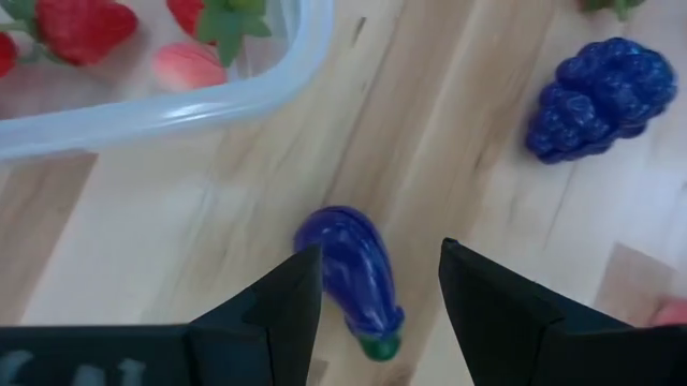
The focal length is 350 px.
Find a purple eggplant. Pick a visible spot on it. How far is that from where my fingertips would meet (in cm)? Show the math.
Where the fingertips would meet: pixel (379, 257), depth: about 11.0 cm
Purple eggplant: pixel (352, 267), depth: about 14.1 cm
Forward = object depth - fingertip depth = 14.1 - 11.0 = 3.1 cm
Right of the fingertips: about -0.8 cm
Down from the fingertips: about 1.0 cm
Distance = sqrt(forward^2 + right^2 + down^2) = sqrt(3.1^2 + (-0.8)^2 + 1.0^2) = 3.4 cm
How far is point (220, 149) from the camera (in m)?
0.16
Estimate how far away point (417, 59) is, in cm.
17.6
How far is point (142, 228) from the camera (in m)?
0.15
